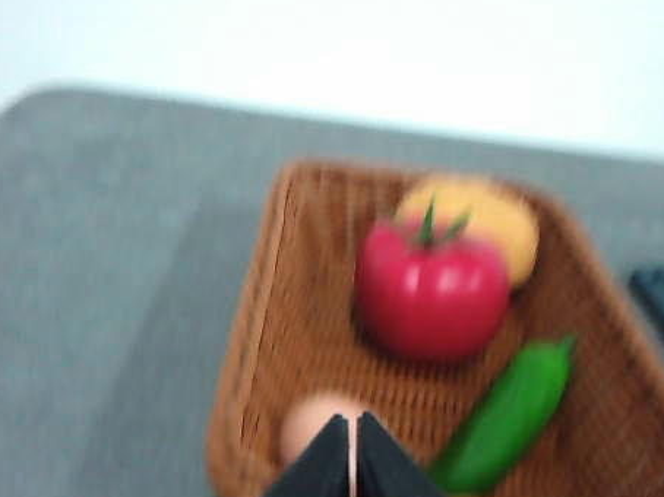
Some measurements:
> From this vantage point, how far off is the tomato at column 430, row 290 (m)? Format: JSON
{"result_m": 0.326}
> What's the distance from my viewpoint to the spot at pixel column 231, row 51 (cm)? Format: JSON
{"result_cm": 70.9}
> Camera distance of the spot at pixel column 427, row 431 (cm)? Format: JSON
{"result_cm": 32.3}
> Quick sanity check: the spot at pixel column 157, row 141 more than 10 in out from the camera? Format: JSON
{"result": true}
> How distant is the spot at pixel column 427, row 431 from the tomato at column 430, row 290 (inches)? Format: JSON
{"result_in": 2.8}
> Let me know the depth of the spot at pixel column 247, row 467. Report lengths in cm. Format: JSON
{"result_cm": 22.5}
